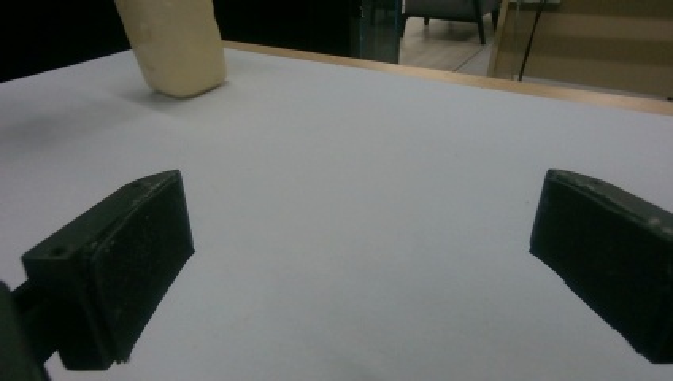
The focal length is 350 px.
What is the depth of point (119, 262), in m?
0.064
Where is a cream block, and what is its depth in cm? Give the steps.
Pixel: (176, 43)
Opposite edges: (134, 53), (217, 32)
Span in the image = √((217 - 134)² + (53 - 32)²) = 86 px
True span ≈ 10.0 cm
Distance from the camera = focal length × true span / span in the image = 350 × 10.0 / 86 = 40.7 cm
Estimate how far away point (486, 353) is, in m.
0.150
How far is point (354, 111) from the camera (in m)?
0.362
